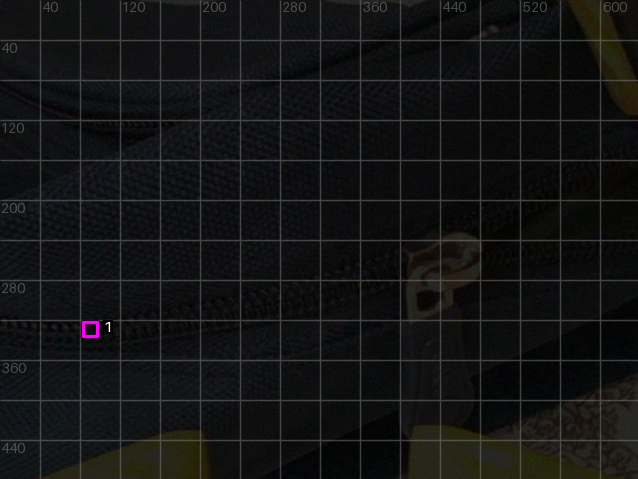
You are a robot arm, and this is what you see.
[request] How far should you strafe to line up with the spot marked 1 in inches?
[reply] left: 1.5 in
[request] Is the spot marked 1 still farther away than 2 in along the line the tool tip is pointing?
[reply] no
